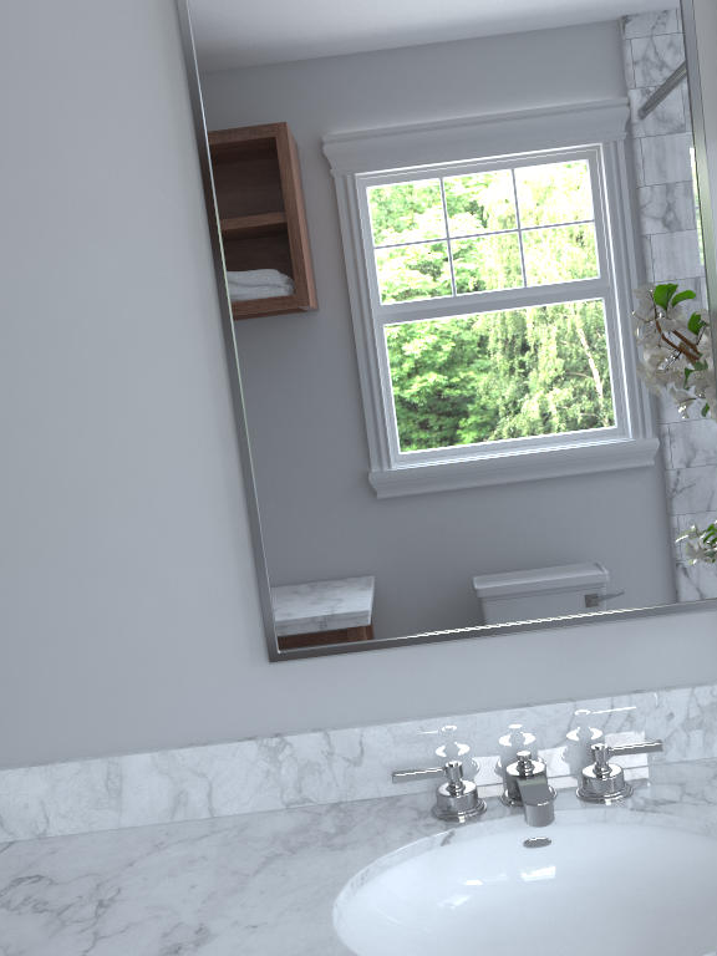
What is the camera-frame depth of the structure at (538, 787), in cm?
154.0
